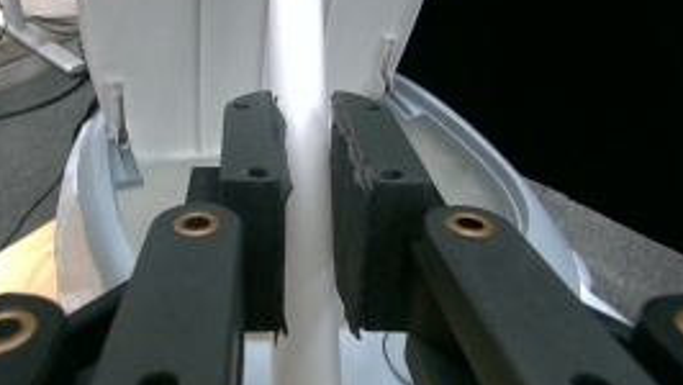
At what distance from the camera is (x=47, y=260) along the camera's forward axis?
0.468m

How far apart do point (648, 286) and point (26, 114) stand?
161.3cm

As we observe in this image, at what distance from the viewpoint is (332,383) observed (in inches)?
3.99

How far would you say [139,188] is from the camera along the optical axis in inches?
9.68

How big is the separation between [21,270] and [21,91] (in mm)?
1336

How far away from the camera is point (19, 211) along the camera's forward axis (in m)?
1.234

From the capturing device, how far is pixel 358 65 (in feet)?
0.964

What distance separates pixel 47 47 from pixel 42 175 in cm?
61.7

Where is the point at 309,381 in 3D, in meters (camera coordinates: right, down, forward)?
(-0.006, 0.033, 0.100)

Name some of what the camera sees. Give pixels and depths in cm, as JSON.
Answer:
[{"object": "white bar", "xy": [296, 34], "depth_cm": 11.4}]

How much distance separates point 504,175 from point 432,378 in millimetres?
198

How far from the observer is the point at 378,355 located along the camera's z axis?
0.604 feet

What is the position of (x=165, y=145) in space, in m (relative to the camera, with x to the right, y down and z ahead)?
(-0.085, -0.023, 0.260)

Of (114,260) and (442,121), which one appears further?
(442,121)

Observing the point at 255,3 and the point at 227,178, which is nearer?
the point at 227,178

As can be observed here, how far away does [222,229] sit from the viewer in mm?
74

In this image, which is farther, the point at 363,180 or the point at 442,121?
the point at 442,121

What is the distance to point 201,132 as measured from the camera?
0.875 ft
